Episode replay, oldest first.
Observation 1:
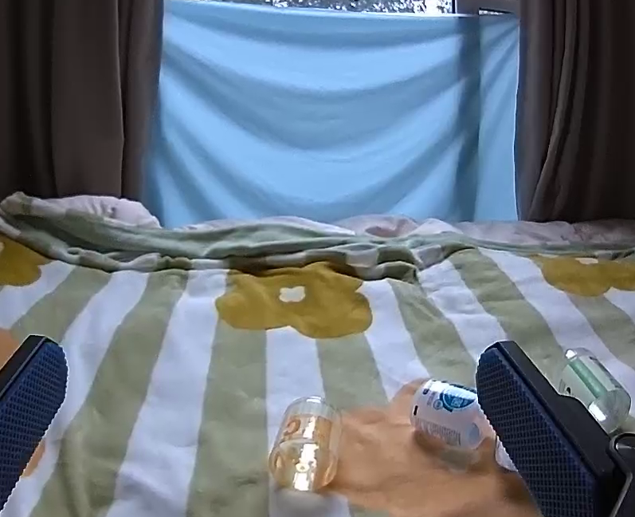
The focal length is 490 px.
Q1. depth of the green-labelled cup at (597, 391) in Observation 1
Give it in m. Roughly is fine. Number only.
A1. 0.45

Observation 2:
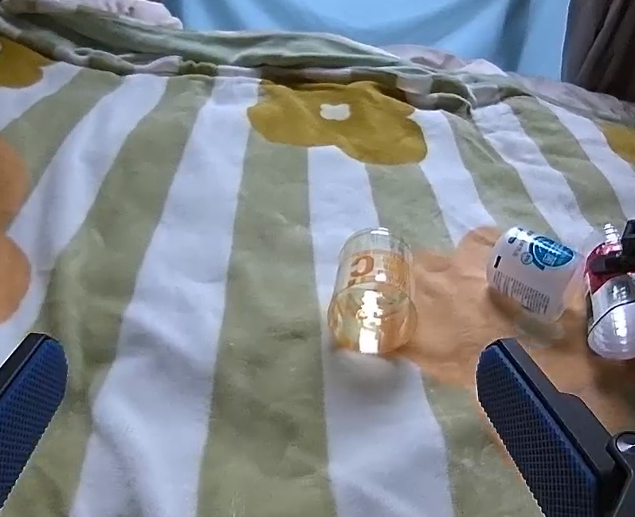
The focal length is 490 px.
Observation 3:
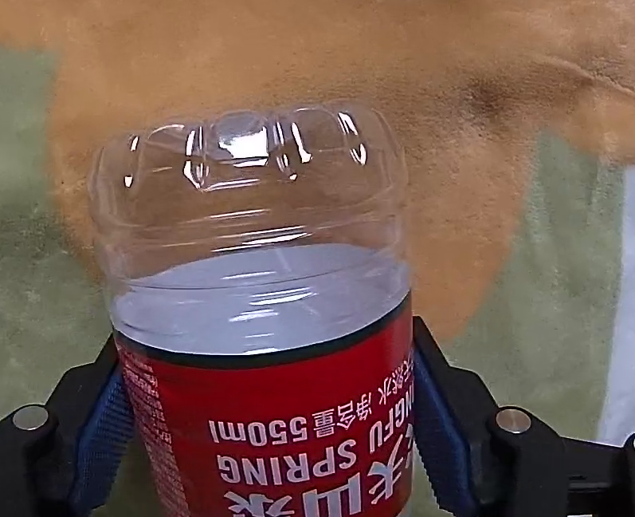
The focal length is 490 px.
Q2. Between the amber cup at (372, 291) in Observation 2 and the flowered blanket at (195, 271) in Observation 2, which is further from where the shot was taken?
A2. flowered blanket

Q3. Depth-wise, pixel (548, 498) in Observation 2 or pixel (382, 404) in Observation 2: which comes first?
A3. pixel (548, 498) in Observation 2

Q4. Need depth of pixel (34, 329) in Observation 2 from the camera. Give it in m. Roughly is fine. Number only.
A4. 0.30

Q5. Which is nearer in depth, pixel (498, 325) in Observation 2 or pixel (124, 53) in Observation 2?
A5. pixel (498, 325) in Observation 2

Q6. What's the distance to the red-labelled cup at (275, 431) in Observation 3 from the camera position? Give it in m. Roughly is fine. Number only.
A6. 0.08

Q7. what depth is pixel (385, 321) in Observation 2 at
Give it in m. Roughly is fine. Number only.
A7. 0.33

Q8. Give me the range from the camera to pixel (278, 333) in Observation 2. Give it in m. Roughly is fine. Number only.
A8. 0.34

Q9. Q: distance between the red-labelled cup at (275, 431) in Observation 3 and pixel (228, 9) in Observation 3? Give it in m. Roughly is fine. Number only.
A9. 0.10

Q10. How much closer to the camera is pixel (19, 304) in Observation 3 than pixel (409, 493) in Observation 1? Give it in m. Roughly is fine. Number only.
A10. 0.30

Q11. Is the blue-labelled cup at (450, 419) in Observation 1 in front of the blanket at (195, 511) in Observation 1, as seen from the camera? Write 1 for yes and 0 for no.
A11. 0

